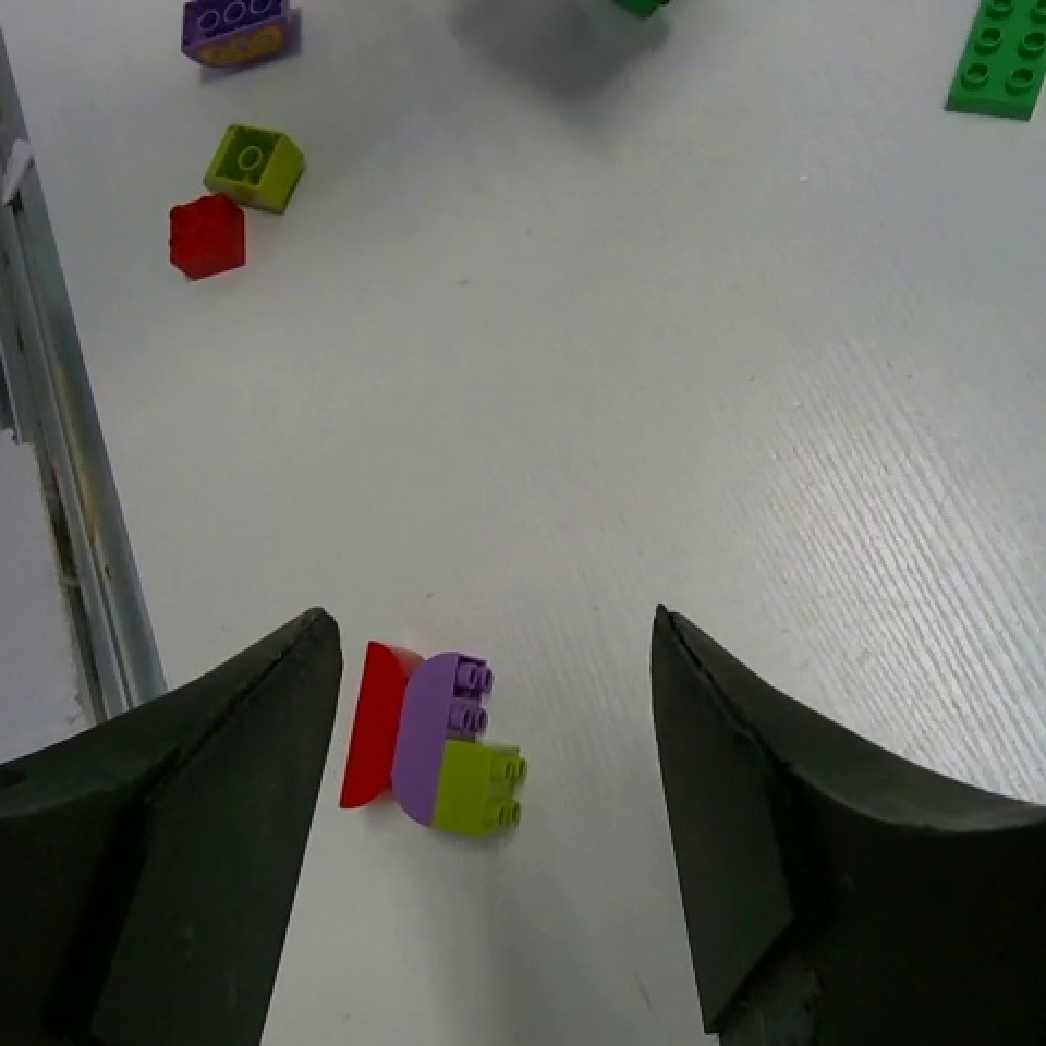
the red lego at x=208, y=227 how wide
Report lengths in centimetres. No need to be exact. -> 4 centimetres
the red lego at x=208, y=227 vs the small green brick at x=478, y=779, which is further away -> The red lego
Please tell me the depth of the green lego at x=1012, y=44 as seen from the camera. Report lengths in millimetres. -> 330 millimetres
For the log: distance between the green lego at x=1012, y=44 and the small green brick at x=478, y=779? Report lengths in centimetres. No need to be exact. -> 35 centimetres
